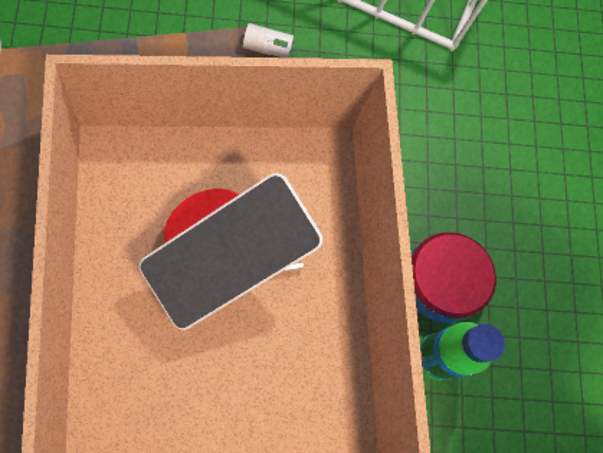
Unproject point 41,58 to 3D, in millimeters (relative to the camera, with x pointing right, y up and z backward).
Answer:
(-275, 178, -664)

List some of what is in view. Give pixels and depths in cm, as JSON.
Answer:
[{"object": "battery", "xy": [268, 40], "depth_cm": 68.2}, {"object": "bottle", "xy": [461, 350], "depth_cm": 53.9}, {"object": "phone", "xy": [230, 252], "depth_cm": 54.8}]

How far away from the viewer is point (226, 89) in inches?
23.50

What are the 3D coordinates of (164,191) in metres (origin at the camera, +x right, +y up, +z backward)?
(-0.137, 0.035, -0.637)

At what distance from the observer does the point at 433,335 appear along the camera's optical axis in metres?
0.596

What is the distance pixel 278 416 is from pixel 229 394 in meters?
0.049

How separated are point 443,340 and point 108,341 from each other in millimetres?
303

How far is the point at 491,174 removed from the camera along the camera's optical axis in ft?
2.303

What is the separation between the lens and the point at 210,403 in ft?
1.909

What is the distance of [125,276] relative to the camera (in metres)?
0.605

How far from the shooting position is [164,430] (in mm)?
568

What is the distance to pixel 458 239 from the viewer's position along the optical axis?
63.5 cm

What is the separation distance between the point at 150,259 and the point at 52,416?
0.153m

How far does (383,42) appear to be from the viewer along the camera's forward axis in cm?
73.2
